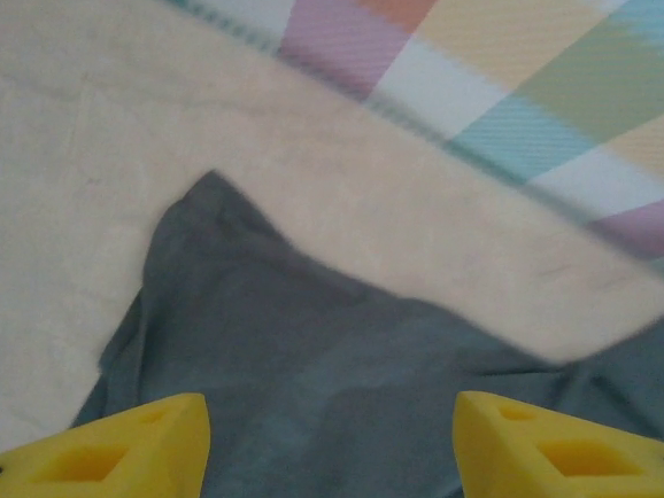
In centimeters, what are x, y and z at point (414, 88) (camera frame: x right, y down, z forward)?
(6.8, -13.3, 37.2)

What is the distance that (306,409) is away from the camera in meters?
0.318

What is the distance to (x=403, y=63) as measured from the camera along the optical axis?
35.1cm

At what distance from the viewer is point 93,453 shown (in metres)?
0.070

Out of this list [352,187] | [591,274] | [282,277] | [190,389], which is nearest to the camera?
[190,389]

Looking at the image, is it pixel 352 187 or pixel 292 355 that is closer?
pixel 292 355

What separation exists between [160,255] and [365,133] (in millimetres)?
195

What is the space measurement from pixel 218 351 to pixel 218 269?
58 millimetres

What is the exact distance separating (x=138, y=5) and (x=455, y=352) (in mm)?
373

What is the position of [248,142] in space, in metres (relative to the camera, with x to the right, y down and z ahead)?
(-0.065, -0.083, 0.352)

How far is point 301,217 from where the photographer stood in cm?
35.3

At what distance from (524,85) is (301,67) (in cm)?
18.0

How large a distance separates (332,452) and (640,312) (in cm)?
33.1

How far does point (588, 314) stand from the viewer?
0.417 metres

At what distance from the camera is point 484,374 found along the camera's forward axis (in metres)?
0.370

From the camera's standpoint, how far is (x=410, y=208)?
38.3 centimetres

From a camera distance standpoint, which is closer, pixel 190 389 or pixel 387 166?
pixel 190 389

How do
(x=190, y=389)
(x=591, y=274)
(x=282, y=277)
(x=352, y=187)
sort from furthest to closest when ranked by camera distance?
(x=591, y=274), (x=352, y=187), (x=282, y=277), (x=190, y=389)

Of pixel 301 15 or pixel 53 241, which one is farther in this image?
pixel 301 15

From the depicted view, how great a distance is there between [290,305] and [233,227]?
0.233 ft

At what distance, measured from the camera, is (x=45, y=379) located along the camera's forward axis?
282mm

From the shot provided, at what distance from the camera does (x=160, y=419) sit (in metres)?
0.077

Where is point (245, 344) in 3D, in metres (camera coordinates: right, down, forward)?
(-0.061, 0.067, 0.317)
